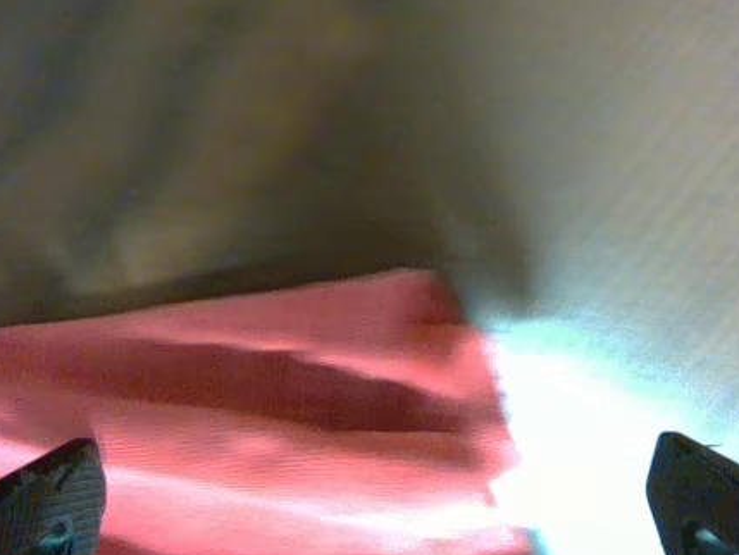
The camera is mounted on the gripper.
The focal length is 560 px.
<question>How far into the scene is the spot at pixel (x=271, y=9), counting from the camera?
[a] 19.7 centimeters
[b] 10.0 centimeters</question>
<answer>[b] 10.0 centimeters</answer>
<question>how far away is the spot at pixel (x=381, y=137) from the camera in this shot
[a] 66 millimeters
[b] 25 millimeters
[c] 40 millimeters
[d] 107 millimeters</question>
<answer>[d] 107 millimeters</answer>
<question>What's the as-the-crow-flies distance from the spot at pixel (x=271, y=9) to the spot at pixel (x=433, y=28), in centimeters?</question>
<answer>3.0 centimeters.</answer>
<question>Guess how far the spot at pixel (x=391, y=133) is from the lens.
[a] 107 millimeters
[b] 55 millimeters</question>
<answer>[a] 107 millimeters</answer>
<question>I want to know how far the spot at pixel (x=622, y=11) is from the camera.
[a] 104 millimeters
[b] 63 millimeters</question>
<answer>[a] 104 millimeters</answer>
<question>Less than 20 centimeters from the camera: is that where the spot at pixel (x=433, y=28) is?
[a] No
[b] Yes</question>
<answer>[b] Yes</answer>
